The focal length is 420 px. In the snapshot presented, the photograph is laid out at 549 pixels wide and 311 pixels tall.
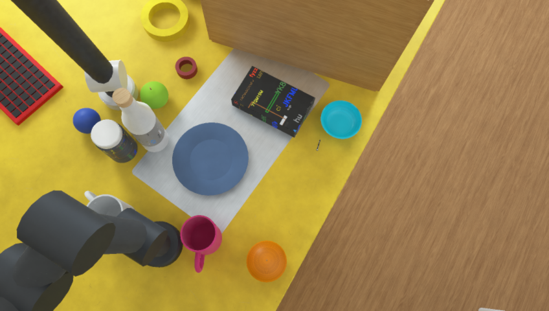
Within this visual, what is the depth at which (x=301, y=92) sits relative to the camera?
936 mm

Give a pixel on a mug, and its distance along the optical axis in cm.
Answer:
[201, 238], 86.9 cm

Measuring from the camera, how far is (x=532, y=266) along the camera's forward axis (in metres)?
1.69

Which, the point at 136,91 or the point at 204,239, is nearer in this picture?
the point at 204,239

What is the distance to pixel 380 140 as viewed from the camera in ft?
6.01

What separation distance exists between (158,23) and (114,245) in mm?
646

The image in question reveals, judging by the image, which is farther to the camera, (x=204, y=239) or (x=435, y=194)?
(x=435, y=194)

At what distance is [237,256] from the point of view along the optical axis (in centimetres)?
86.5

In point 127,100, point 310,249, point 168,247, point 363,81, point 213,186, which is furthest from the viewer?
point 310,249

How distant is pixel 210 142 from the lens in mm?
930

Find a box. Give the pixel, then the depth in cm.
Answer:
(272,101), 92.8 cm

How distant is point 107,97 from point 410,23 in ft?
2.12

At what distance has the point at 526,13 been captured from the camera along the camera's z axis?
2.04 meters

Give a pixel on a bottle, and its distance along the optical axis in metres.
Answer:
(141, 121), 0.779 metres

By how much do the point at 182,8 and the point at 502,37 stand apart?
1.66 meters

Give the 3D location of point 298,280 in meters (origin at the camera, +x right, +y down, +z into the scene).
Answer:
(0.094, 0.499, 1.655)

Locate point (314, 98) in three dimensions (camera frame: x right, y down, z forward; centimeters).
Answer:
(9.1, -12.8, 93.6)

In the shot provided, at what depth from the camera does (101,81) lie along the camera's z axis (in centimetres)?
84.0

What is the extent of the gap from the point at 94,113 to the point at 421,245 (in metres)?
1.36

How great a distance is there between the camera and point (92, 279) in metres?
0.84
